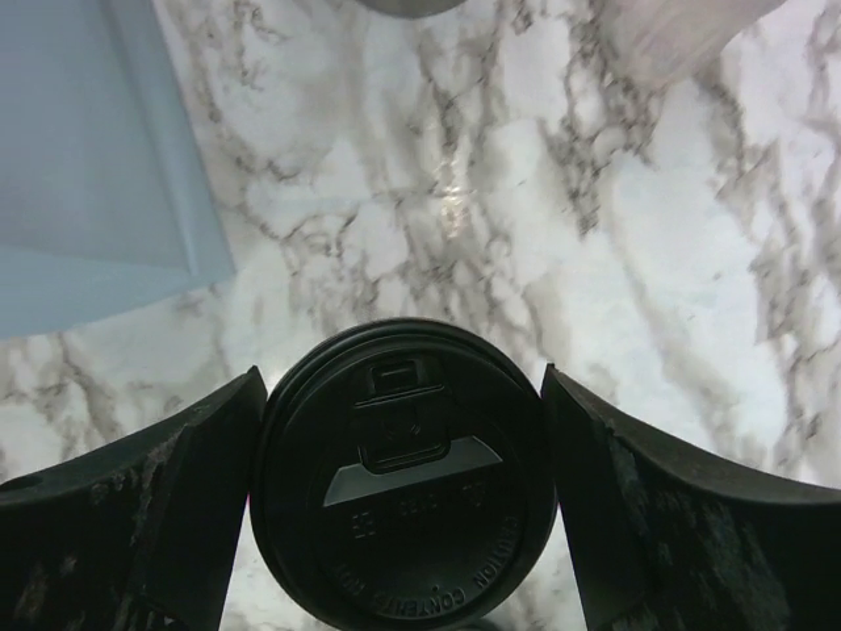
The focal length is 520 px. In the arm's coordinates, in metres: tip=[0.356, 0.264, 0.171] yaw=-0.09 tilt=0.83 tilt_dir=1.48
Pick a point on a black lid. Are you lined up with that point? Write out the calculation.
Black lid: at (404, 505)
Spot straight below the gripper: (402, 386)
Gap right in the image: about 0.001 m
Gap up in the image: about -0.029 m
Image right, in the arm's axes = (cos(yaw), sin(yaw)) = (cos(-0.09), sin(-0.09)) = (0.996, -0.090)
Image up, in the arm's axes = (-sin(yaw), cos(yaw)) = (0.090, 0.996)
Move = gap right * image right + gap up * image up = 0.001 * (0.996, -0.090) + (-0.029) * (0.090, 0.996) = (-0.002, -0.029) m
Goal = tip + move = (0.356, 0.264) + (-0.002, -0.029) = (0.354, 0.235) m
Distance to move = sqrt((-0.002)^2 + (-0.029)^2) = 0.029 m
Lined up (within 0.02 m)? 0.029 >= 0.02, so no
